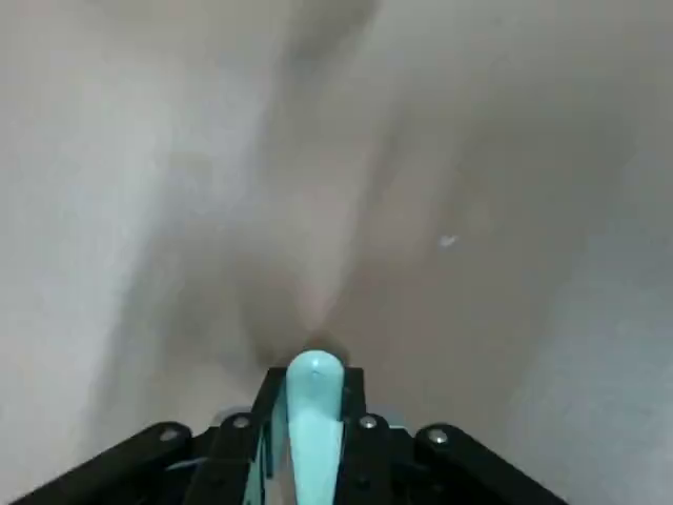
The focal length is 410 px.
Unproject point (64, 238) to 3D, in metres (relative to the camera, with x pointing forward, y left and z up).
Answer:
(0.152, 0.103, 0.008)

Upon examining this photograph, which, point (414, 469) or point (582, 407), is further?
point (582, 407)

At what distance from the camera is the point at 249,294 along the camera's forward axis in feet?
0.509

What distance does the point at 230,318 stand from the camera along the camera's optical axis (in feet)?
0.515

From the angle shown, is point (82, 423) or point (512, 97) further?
point (82, 423)

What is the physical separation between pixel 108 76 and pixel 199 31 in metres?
0.036

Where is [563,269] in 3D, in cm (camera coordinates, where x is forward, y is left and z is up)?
(15.3, -8.5, -0.4)

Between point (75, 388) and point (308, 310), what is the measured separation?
0.330 feet

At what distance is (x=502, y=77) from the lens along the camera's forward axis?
140mm

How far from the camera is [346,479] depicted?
0.079 metres

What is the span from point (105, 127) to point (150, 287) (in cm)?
6.0

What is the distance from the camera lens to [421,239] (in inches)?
5.94

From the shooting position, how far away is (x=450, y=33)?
5.41 inches

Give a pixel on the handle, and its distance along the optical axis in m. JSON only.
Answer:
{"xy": [313, 443], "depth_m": 0.138}

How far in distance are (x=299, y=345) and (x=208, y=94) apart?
0.098m

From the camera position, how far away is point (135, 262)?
0.153 m

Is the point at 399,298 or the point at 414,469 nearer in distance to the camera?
the point at 414,469

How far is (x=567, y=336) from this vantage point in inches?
6.20
